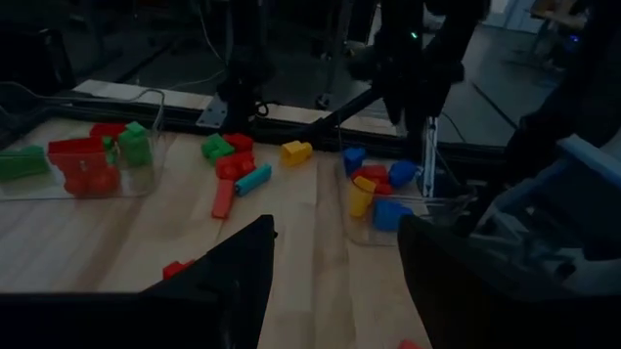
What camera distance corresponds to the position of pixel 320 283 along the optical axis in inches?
15.81

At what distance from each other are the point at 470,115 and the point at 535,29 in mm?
2865

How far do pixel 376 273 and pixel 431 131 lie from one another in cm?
30.1

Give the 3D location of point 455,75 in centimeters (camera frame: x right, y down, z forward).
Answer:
(20.2, -13.8, 44.0)

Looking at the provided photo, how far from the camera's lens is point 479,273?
0.07 m

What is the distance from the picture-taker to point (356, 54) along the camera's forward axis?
43.5 cm

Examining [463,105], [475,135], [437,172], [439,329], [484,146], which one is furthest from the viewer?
[463,105]

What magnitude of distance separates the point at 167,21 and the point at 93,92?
3.53 metres

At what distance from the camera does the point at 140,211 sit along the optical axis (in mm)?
457

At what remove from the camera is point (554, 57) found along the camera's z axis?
13.899ft

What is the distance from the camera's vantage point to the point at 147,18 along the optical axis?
371.5cm

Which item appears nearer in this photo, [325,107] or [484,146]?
[484,146]

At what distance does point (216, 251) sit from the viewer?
0.251 feet

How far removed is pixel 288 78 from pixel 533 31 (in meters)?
3.88

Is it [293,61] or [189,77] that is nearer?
[189,77]

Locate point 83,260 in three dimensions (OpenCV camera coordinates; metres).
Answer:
(-0.276, 0.105, 0.381)

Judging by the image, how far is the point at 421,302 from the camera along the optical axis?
0.292ft

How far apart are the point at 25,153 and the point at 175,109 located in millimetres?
269

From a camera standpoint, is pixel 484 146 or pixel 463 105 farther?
pixel 463 105

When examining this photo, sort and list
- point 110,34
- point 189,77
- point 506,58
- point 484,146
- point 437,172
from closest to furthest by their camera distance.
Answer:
1. point 437,172
2. point 484,146
3. point 189,77
4. point 110,34
5. point 506,58

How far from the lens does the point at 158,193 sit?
0.49 meters

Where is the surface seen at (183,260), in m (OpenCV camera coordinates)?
(-0.162, 0.109, 0.401)

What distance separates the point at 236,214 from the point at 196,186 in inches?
3.67
